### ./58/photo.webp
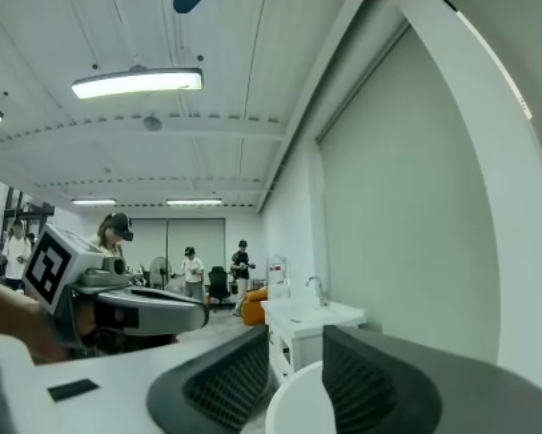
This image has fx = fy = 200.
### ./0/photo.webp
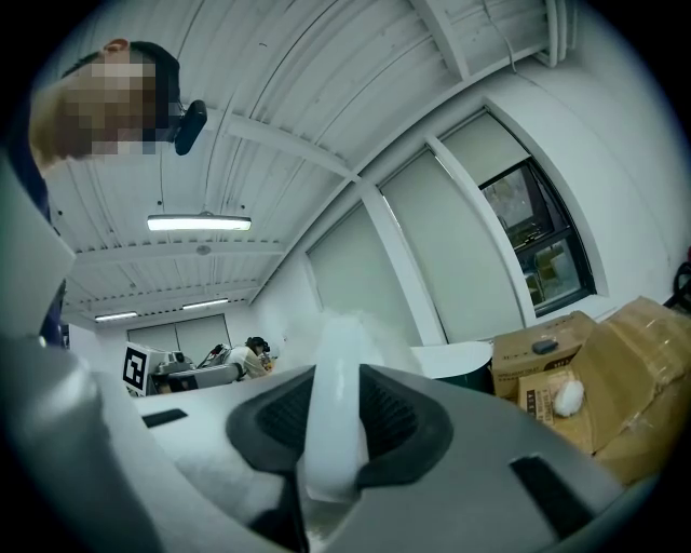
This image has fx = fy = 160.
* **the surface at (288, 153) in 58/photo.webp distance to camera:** 2.84 m
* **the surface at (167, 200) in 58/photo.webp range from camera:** 3.89 m
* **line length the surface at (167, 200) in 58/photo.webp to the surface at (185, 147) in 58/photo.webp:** 1.55 m
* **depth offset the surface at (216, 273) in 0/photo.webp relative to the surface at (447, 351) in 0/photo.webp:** 1.58 m
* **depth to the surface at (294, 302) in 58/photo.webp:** 1.79 m
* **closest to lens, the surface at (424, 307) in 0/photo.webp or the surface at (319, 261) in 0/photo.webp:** The surface at (424, 307) in 0/photo.webp
